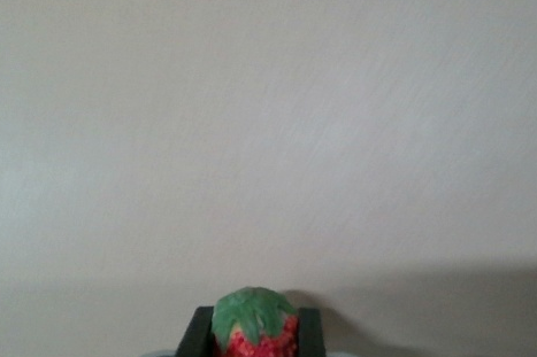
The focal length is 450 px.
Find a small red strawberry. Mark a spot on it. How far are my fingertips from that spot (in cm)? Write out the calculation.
Where the fingertips would meet: pixel (259, 334), depth: about 16.4 cm
Small red strawberry: pixel (253, 355), depth: about 13.3 cm
Ahead = object depth - fingertip depth = 13.3 - 16.4 = -3.1 cm
Right of the fingertips: about 0.0 cm
Down from the fingertips: about -0.5 cm
Distance = sqrt(ahead^2 + right^2 + down^2) = sqrt((-3.1)^2 + 0.0^2 + (-0.5)^2) = 3.1 cm
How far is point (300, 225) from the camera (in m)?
0.17
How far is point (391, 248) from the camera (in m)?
0.16
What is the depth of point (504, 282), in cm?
14.5
